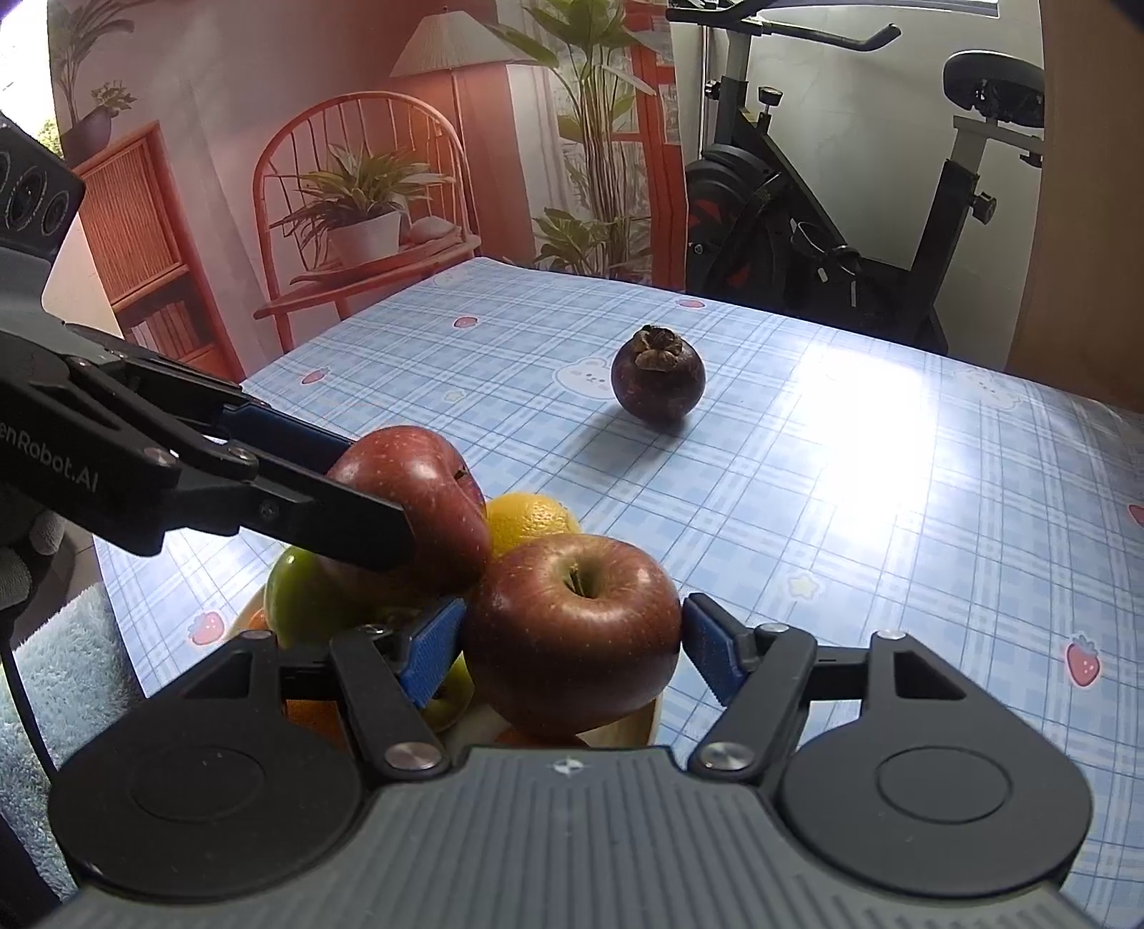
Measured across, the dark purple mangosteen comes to 58 millimetres.
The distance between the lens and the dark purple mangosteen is 311 millimetres.
